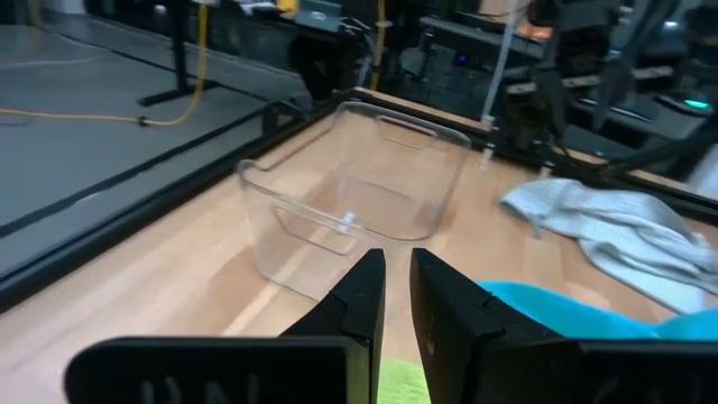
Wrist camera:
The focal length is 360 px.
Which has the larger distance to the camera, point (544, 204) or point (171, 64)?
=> point (171, 64)
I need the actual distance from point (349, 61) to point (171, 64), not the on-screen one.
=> 215.8 centimeters
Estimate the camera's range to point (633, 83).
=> 42.8 centimeters
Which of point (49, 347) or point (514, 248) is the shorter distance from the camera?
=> point (49, 347)
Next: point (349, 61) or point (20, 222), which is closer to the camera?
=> point (20, 222)
